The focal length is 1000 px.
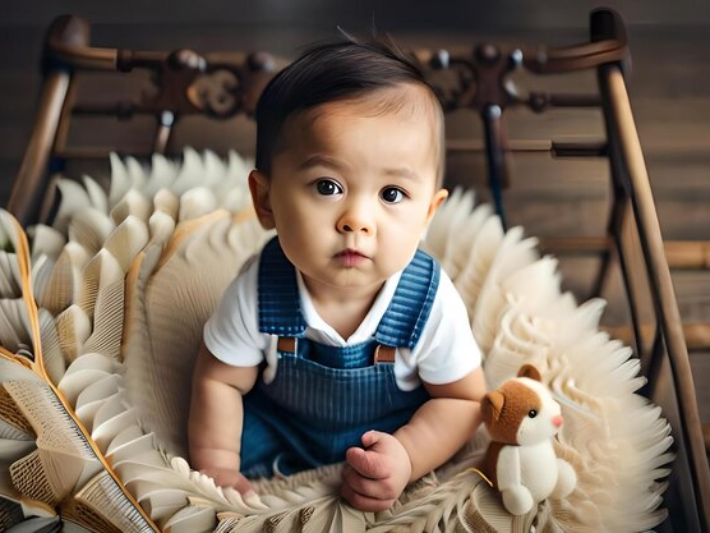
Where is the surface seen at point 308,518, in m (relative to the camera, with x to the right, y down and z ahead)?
(-0.03, 0.19, 0.75)

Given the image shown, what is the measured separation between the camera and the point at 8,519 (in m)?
0.77

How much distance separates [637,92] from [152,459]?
0.87 m

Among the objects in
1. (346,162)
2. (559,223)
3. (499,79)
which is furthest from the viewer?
(559,223)

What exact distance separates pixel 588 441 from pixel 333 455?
0.21m

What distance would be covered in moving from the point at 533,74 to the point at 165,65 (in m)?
0.44

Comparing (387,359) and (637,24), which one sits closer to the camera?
(387,359)

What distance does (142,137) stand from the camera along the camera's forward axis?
136 cm

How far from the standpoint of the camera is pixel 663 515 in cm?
80

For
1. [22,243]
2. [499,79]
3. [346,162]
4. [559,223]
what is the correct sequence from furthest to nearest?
[559,223] → [499,79] → [22,243] → [346,162]

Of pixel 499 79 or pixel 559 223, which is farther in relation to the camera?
pixel 559 223

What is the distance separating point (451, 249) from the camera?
3.20 ft

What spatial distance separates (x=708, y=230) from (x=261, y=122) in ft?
2.25

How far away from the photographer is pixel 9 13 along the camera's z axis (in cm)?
132

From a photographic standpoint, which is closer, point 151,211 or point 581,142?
point 151,211

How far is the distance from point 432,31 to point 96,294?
2.05ft

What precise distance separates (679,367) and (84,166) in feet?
2.71

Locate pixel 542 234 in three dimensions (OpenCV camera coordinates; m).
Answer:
(0.25, -0.04, 1.34)

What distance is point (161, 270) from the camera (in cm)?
91

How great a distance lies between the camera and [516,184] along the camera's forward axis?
1365 mm

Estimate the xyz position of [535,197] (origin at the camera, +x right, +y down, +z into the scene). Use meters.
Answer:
(0.24, -0.09, 1.36)

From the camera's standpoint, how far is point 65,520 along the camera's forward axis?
77 cm

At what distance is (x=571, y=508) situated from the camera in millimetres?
780
